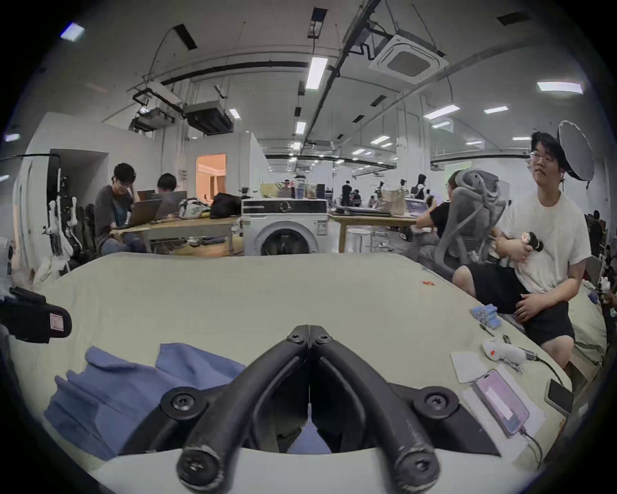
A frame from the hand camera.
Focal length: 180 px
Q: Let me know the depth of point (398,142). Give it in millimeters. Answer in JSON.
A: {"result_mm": 5332}
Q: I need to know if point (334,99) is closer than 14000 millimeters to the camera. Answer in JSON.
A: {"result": true}
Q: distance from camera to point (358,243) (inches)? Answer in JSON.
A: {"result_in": 93.1}
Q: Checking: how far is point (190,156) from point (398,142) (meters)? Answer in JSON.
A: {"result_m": 7.229}
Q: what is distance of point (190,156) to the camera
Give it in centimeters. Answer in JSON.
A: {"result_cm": 476.3}
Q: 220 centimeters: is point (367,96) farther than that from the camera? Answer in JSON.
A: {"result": true}
